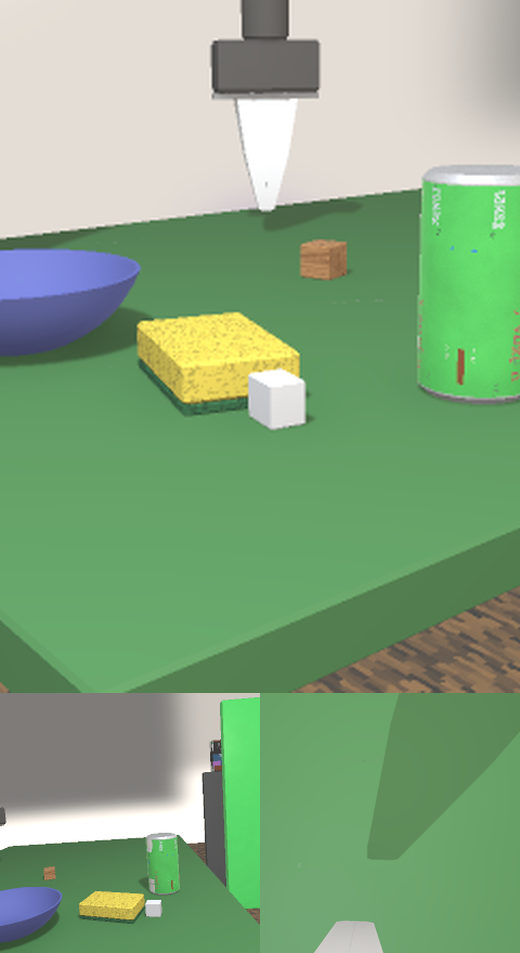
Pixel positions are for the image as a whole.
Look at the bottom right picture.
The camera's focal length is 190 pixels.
Is pixel column 491, row 937 less than 6 cm from the camera? Reply YES or NO.
NO.
What distance separates pixel column 491, row 937 from pixel column 499, row 912? Tell me briefly.
Close to 2 cm.
Find the depth of pixel column 481, row 864. Tell me briefly.
That's 11 cm.
Need depth of pixel column 310, row 930 from the camera. Tell me briefly.
The camera is 11 cm from pixel column 310, row 930.
Is pixel column 423, row 831 at less than 6 cm from the camera? Reply YES or NO.
NO.
Where along the depth axis is pixel column 457, row 883, counting from the camera? Tell me briefly.
11 cm.
Give me the depth of pixel column 296, row 837. Tell me briefly.
Around 10 cm.
